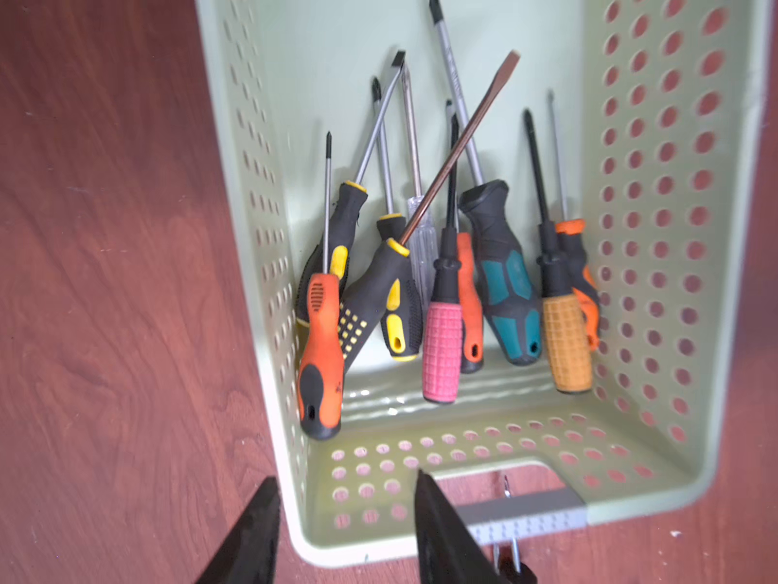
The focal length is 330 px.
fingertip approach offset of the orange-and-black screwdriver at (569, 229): 13.8cm
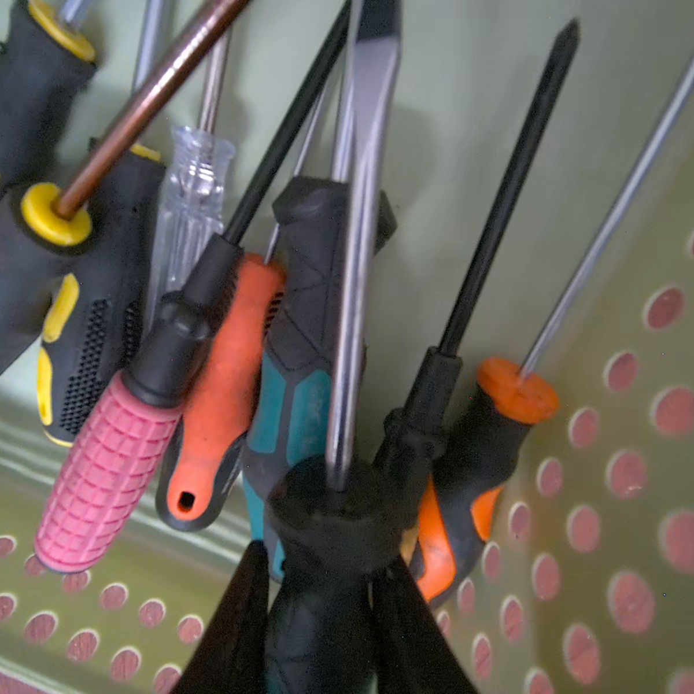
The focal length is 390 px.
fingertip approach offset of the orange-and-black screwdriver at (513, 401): 2.3cm
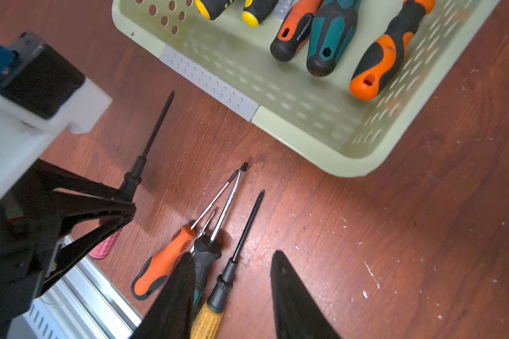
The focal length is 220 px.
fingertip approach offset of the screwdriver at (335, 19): 11.9cm
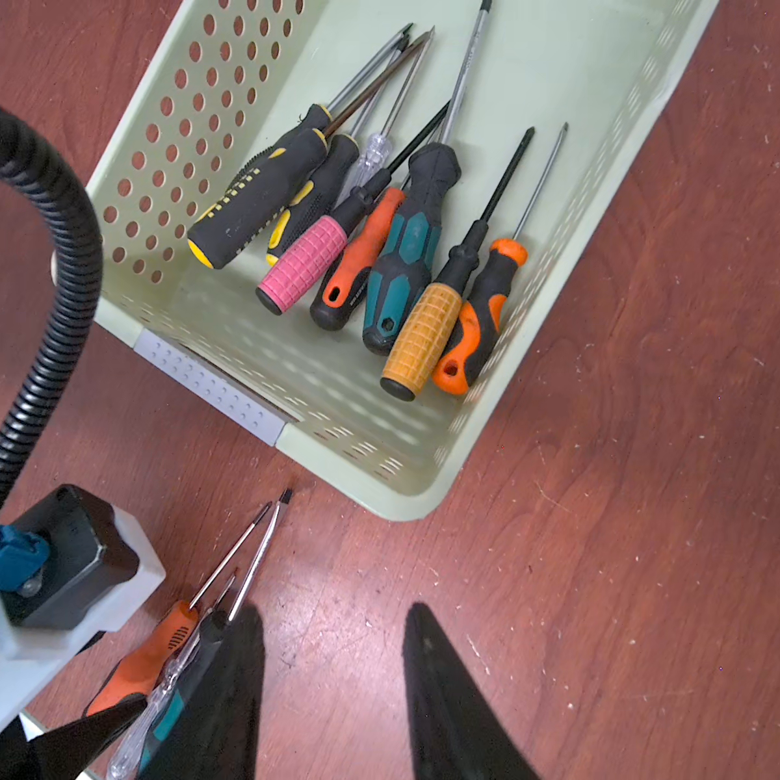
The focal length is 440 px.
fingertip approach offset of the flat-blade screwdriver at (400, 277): 16.2cm
